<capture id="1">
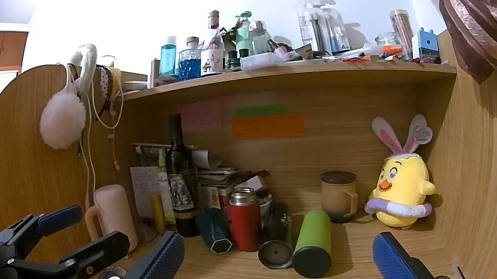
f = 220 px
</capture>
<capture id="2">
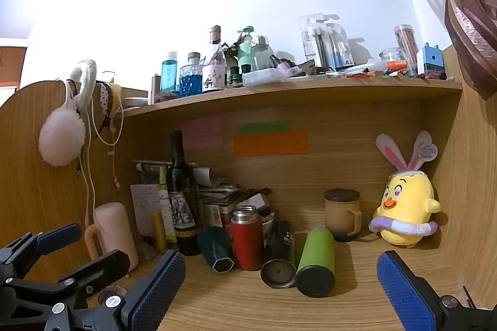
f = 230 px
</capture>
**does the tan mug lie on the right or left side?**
Right

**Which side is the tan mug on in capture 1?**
Right

